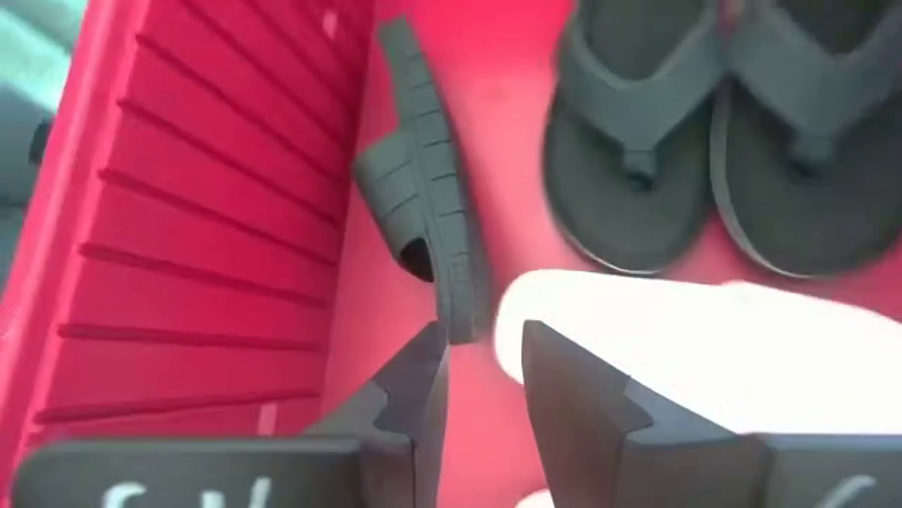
Q: What is the two-direction offset between the gripper axis and the pink slides located at (677,339)?
1: right 12 cm, up 8 cm
2: right 12 cm, down 8 cm
3: left 12 cm, down 8 cm
4: left 12 cm, up 8 cm
A: 2
Q: how much further does the gripper need to advance to be level with the pink slides located at (677,339)
1: 13 cm
2: 3 cm
3: 7 cm
A: 1
